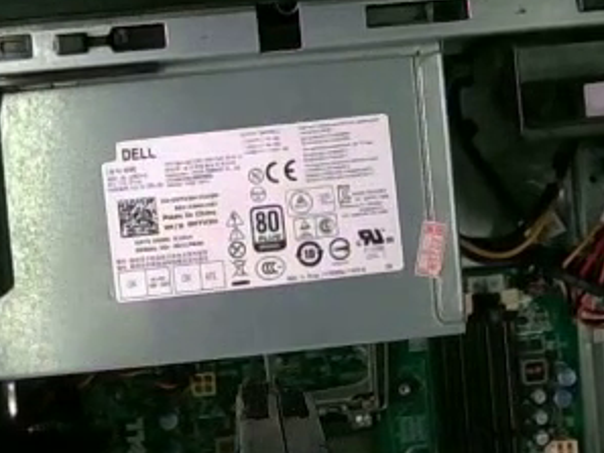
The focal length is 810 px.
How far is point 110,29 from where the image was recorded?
197mm

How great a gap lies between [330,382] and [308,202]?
0.167 meters

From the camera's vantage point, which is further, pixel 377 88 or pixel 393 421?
pixel 393 421

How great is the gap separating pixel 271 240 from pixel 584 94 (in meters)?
0.097

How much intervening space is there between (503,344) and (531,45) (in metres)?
0.182

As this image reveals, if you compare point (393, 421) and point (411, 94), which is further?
point (393, 421)

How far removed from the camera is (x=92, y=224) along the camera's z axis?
21.0cm

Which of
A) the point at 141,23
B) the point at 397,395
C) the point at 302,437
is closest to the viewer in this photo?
the point at 302,437

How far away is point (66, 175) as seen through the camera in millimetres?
208

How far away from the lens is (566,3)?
0.210 m

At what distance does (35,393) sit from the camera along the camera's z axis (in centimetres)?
32.0

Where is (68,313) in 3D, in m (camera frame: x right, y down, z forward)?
(-0.062, 0.023, 0.212)

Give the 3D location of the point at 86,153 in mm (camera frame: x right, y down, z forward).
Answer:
(-57, -19, 208)

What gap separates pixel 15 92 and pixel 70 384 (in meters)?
0.176

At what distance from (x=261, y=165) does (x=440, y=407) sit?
0.198 meters

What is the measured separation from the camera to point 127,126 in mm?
209

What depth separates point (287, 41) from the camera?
20.3 cm

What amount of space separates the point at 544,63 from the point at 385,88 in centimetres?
4.6

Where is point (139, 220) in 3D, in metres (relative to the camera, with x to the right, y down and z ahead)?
(-0.043, -0.002, 0.212)

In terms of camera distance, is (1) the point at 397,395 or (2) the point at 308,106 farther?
(1) the point at 397,395

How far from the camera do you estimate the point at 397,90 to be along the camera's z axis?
0.216 m

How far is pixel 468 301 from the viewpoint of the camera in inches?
14.00

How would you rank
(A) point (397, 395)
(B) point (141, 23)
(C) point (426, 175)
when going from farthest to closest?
1. (A) point (397, 395)
2. (C) point (426, 175)
3. (B) point (141, 23)
